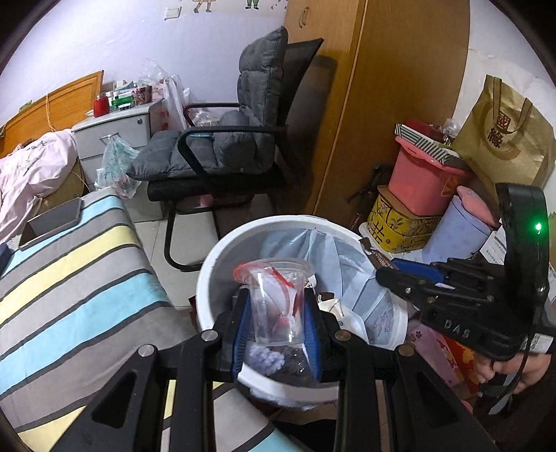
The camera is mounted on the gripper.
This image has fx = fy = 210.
**Question:** Which has the larger depth value, point x=97, y=193 or point x=265, y=87?
**Answer:** Point x=265, y=87

**Question:** Is point x=228, y=303 nearer to the point the photo was taken from than point x=174, y=271? True or false?
**Answer:** True

**Question:** Does point x=218, y=252 appear deeper in the image than point x=248, y=219? True or false?
**Answer:** False

**Question:** is point x=236, y=342 further away than 30 millimeters from cam
True or false?
**Answer:** True

**Question:** I need the actual distance from point x=228, y=303 to point x=236, y=342, not the on-screen one.
**Answer:** 193 millimeters

